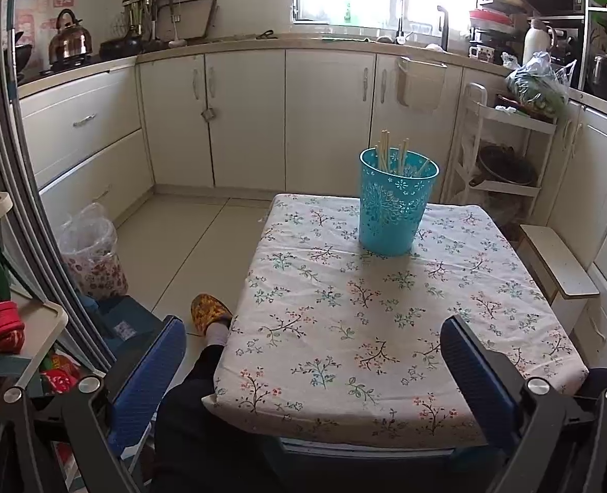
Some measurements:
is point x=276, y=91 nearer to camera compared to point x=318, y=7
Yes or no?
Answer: yes
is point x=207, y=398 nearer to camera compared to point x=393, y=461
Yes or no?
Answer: yes
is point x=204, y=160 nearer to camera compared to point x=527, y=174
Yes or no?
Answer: no
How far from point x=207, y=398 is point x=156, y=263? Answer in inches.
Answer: 38.2 inches
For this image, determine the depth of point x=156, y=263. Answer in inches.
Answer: 45.6 inches
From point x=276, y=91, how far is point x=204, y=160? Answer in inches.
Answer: 19.5 inches
